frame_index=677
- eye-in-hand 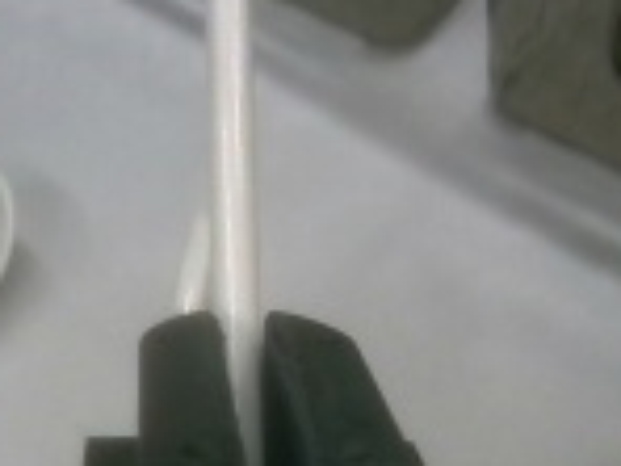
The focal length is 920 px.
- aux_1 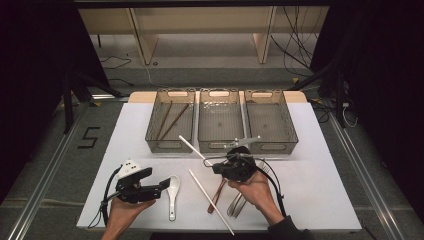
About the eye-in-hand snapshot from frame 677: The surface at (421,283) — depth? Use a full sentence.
The camera depth at the surface at (421,283) is 0.221 m.
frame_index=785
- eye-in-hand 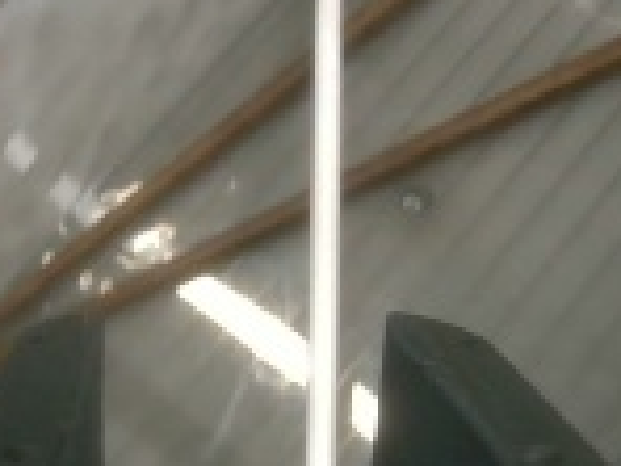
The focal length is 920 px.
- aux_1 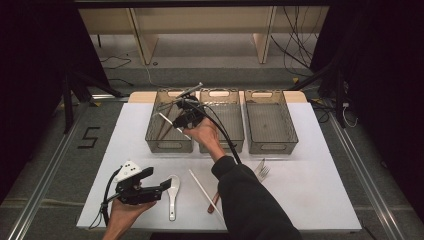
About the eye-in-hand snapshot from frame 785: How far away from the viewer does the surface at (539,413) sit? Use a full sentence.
The depth of the surface at (539,413) is 0.080 m.
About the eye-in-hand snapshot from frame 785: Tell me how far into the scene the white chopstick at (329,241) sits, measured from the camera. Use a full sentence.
The white chopstick at (329,241) has a depth from the camera of 0.235 m.
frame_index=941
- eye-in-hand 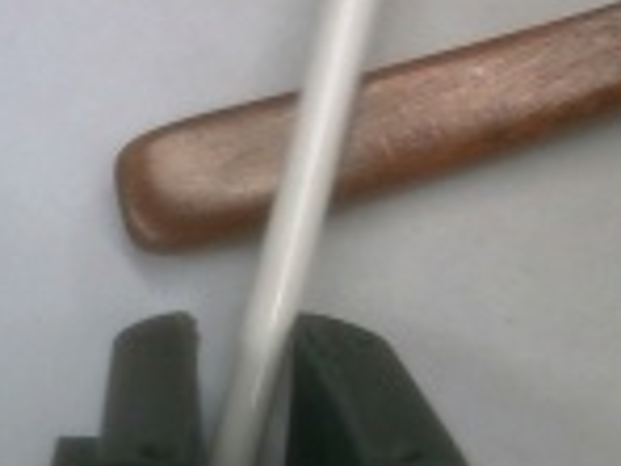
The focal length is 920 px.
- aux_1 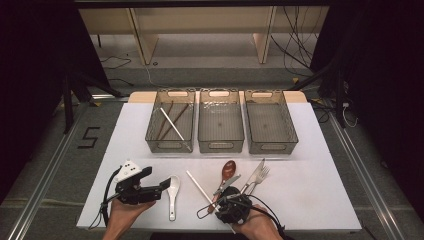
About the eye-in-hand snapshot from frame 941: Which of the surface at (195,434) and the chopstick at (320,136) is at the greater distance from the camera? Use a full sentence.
Measured from the camera, the farther of the surface at (195,434) and the chopstick at (320,136) is the chopstick at (320,136).
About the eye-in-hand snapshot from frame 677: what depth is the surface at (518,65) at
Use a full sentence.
Looking through the camera, the surface at (518,65) is about 0.221 m away.
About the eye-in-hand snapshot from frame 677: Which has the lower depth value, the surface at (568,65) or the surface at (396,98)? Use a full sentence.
In the comparison between the surface at (568,65) and the surface at (396,98), the closer to the camera is the surface at (568,65).
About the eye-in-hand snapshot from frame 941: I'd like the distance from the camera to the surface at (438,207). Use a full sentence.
The camera sees the surface at (438,207) at a depth of 0.117 m.
